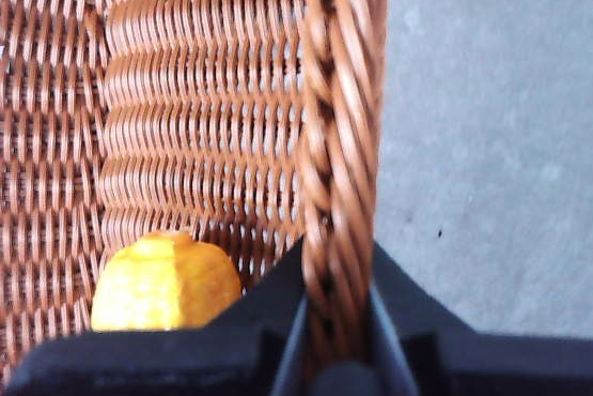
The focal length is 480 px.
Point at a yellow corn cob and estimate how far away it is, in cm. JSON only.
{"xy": [164, 285], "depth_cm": 14.5}
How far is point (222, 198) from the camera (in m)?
0.189
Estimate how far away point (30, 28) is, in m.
0.215
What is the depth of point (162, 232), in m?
0.161
